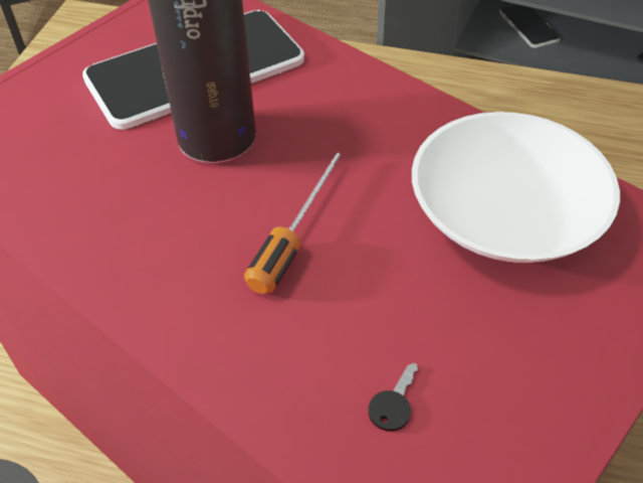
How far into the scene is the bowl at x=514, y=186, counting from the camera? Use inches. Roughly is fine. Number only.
19
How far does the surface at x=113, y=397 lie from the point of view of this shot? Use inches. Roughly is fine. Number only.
21
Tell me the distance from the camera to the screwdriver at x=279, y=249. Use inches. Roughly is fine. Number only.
17
